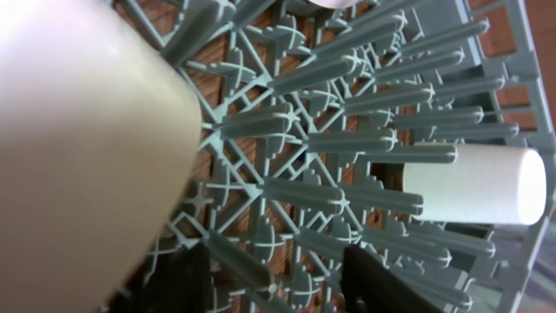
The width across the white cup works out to 6 centimeters.
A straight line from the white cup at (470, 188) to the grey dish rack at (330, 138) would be 12 centimeters long.
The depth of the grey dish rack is 20 centimeters.
